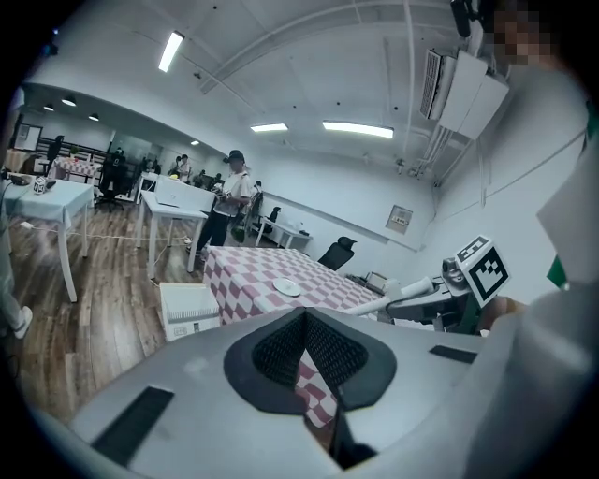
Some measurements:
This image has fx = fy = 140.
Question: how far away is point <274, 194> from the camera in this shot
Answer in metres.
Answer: 4.18 meters.

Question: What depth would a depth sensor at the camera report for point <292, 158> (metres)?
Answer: 3.96 meters.

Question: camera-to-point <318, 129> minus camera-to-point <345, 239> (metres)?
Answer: 0.80 meters.

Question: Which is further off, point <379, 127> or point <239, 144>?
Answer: Point <239, 144>.

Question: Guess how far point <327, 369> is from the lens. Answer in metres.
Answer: 0.07 meters.

